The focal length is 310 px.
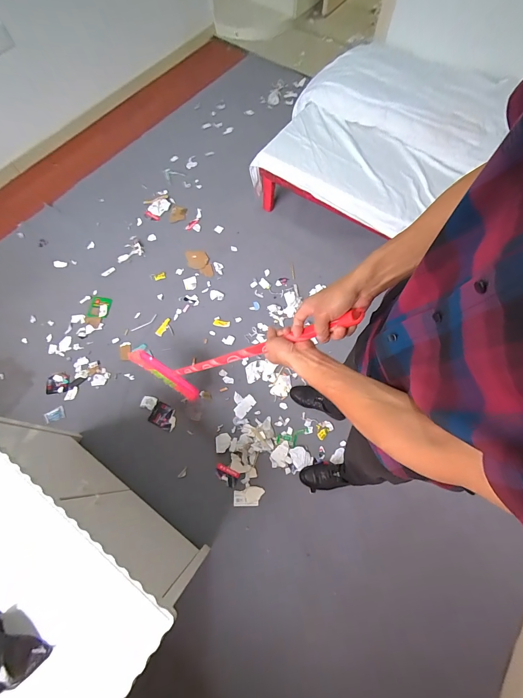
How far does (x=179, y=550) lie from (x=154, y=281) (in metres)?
1.254

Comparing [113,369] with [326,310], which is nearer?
[326,310]

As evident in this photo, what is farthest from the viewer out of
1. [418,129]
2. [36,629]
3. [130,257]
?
[130,257]

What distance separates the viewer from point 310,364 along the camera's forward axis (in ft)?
1.664

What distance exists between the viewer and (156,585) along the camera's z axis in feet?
3.296

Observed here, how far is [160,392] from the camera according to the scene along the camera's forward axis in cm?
141.5

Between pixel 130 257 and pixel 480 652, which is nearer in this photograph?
pixel 480 652

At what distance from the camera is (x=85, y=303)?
161.5 centimetres

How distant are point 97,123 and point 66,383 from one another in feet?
6.015

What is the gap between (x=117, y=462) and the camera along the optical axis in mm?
1269

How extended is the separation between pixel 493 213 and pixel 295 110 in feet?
5.929

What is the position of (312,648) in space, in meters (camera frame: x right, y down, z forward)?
(0.197, 1.152, 1.176)

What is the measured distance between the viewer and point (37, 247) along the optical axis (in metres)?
1.761

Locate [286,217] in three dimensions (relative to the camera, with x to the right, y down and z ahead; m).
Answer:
(0.157, -0.811, 1.881)

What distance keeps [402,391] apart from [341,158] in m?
1.368

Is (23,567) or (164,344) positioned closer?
(23,567)

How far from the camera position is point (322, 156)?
1398 mm

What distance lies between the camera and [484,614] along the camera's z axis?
114.6cm

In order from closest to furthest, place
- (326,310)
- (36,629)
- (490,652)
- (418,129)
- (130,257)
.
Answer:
(326,310), (36,629), (490,652), (418,129), (130,257)

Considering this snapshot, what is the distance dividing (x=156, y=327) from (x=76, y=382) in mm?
448

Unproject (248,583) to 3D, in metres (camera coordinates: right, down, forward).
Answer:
(-0.050, 0.916, 1.195)

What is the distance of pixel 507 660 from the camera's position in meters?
1.081

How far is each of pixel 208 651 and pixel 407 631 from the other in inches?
29.95
